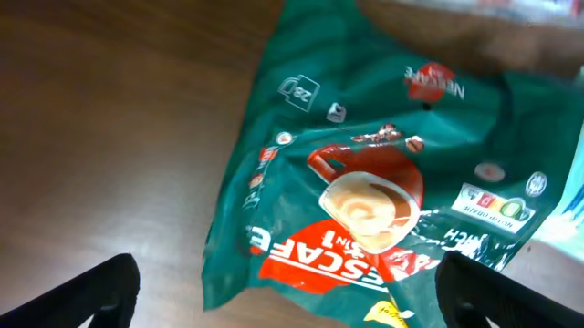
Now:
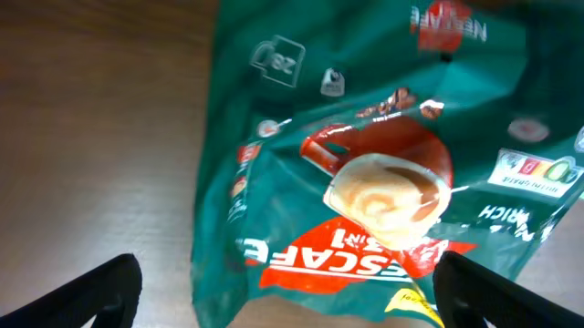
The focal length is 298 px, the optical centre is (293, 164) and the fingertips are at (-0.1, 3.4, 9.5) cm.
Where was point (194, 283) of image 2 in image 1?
[206, 258]
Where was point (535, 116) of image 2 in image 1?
[498, 162]
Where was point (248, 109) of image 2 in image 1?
[272, 122]
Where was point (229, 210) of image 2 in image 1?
[245, 198]
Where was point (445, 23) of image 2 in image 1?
[432, 81]
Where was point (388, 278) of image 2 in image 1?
[368, 285]
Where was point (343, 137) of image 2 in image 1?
[341, 155]
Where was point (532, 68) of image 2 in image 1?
[501, 125]
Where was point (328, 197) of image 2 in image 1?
[323, 200]
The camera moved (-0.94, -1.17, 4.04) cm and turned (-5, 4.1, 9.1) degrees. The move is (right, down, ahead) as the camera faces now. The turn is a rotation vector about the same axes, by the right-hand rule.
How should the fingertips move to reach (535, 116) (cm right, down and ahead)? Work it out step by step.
In image 1: (498, 162)
Lens distortion: small
Corrected for the turn = (498, 162) rotated by (5, -4.1, -9.1) degrees = (465, 107)
Parallax in x = 465 - 535 = -70 px
Pixels from centre = 465 - 293 = 172 px
Depth = (focal length × move right - pixels from centre × move ahead) / parallax = (298 × (-0.94) - 172 × 4.04) / (-70) = (-280.12 - 694.88) / (-70) = -975 / (-70) = 13.9 cm
Right of the camera ≈ 11.5 cm
Down from the camera ≈ -2.3 cm
From the fingertips = (right, down, depth) - fingertips = (11.5, -2.3, 13.9) - (-0.1, 3.4, 9.5) = (11.6, -5.7, 4.4) cm
Is that point where the fingertips would close? no
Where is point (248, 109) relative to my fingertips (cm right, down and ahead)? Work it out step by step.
In image 1: (272, 122)
Lens distortion: small
Corrected for the turn = (272, 122) rotated by (5, -4.1, -9.1) degrees = (241, 100)
Parallax in y = 100 - 109 = -9 px, too small to triangulate
Depth ≈ 12.6 cm
Right of the camera = (x - centre x) × depth / focal length = (248 - 293) × 12.6 / 298 = -1.9 cm
Down from the camera = (y - centre y) × depth / focal length = (109 - 164) × 12.6 / 298 = -2.3 cm
From the fingertips = (right, down, depth) - fingertips = (-1.9, -2.3, 12.6) - (-0.1, 3.4, 9.5) = (-1.8, -5.7, 3.1) cm
Is that point where the fingertips would close? no
